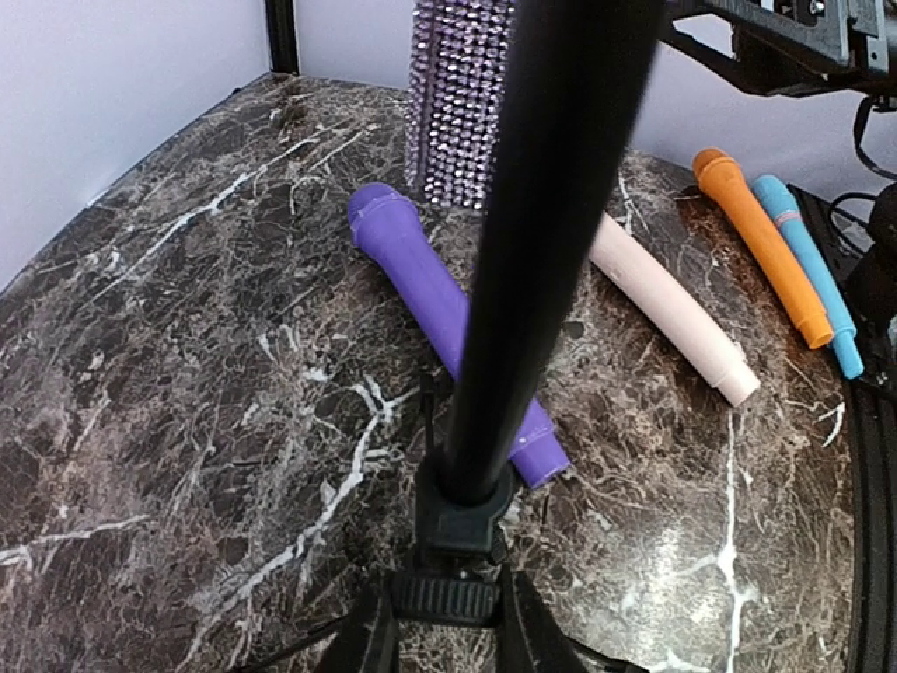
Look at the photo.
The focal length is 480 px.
Query: Turn the image upside down: which of the pole at column 540, row 253 or the ribbed collar at column 446, row 597 would now appear lower?
Result: The pole
Query: For which would a laser rangefinder at the camera measure a shorter light flight time: the ribbed collar at column 446, row 597 or the pole at column 540, row 253?
Result: The pole
